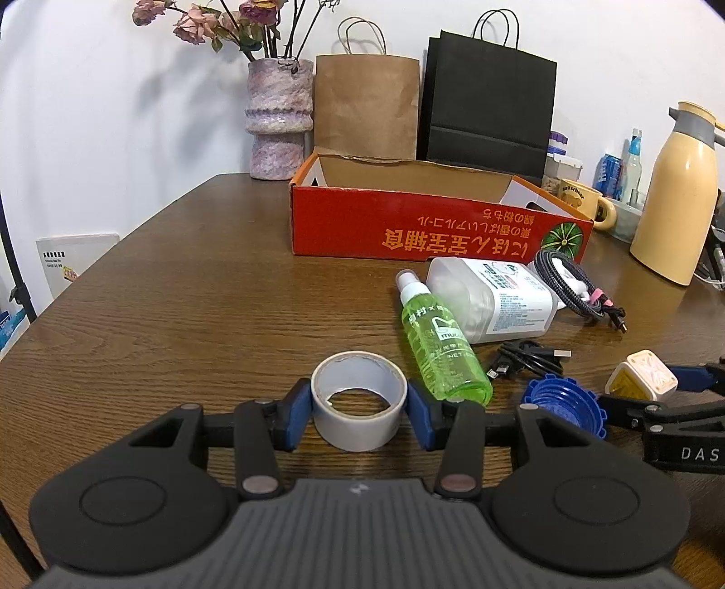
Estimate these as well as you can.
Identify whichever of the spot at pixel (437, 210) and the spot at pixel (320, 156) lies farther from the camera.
spot at pixel (320, 156)
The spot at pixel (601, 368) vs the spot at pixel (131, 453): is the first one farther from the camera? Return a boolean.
true
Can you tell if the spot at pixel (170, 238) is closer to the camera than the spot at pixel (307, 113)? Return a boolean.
true
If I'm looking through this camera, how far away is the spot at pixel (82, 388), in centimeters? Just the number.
15.4
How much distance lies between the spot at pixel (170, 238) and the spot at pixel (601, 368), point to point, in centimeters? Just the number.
44.8
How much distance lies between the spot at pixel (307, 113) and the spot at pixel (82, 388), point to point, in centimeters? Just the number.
57.9
